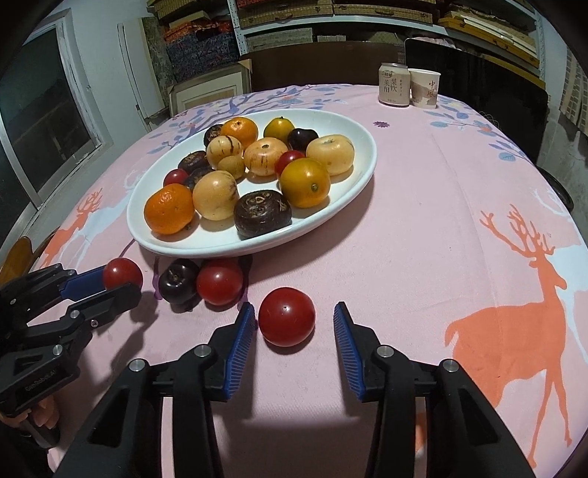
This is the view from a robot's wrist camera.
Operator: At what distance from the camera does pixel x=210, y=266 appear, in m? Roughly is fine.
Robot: 0.13 metres
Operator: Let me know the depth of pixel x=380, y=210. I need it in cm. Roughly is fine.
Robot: 18 centimetres
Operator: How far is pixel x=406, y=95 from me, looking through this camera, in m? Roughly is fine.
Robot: 0.35 metres
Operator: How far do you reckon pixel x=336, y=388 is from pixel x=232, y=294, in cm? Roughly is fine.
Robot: 8 centimetres
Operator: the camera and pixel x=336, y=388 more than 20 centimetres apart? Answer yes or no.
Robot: no
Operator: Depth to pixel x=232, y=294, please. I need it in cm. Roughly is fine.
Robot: 13 centimetres
